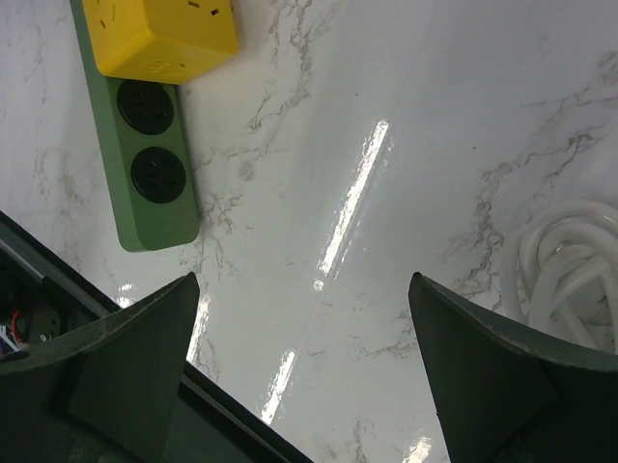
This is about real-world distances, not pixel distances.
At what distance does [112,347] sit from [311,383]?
0.191m

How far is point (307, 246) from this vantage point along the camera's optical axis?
0.238 m

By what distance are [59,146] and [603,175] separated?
403 mm

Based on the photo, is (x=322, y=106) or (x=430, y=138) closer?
(x=430, y=138)

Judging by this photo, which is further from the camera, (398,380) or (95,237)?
(95,237)

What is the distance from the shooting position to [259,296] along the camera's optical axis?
0.262 metres

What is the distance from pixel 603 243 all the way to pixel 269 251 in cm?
17.6

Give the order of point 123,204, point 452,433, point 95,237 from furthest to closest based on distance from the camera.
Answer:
point 95,237 → point 123,204 → point 452,433

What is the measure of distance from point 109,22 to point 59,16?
0.168 meters

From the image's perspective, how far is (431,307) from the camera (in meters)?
0.124

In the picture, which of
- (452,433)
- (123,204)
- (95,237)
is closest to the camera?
(452,433)

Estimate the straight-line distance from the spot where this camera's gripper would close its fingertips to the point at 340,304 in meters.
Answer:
0.091

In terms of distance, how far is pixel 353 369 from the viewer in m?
0.237

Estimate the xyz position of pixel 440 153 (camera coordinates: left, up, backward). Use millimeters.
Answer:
(-68, 40, -193)

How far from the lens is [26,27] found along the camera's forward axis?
1.103 feet

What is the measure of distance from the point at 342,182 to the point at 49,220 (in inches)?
12.38

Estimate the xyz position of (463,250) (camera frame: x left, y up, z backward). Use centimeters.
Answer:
(-8.1, -0.9, -19.5)

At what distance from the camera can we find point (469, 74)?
181mm

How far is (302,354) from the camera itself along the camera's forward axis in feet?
0.832

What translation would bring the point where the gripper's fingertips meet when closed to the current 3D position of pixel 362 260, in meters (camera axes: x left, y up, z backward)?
(-0.034, 0.004, -0.073)

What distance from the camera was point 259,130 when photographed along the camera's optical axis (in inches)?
9.47

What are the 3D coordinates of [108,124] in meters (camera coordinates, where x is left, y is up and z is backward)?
(0.123, 0.067, -0.233)

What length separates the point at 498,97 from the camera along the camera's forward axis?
177mm

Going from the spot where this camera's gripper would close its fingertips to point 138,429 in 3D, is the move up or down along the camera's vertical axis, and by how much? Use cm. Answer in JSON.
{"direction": "down", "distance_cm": 3.1}

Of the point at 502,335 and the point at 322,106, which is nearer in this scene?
the point at 502,335

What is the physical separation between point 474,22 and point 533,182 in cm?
8.0

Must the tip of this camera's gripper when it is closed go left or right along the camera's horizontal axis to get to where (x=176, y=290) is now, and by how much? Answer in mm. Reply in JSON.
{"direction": "left", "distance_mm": 42}
